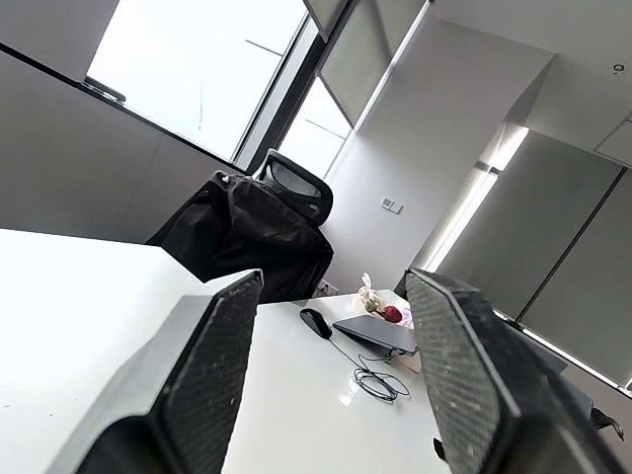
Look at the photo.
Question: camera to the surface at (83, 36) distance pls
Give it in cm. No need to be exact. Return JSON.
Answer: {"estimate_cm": 94}

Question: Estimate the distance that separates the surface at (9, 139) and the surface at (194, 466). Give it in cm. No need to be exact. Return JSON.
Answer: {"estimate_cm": 123}

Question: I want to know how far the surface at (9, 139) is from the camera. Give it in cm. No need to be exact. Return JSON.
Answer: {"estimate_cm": 90}

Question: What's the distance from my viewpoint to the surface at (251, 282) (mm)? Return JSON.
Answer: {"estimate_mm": 93}

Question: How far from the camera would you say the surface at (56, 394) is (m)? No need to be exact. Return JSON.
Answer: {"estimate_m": 0.29}

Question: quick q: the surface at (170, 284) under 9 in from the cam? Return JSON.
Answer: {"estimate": false}

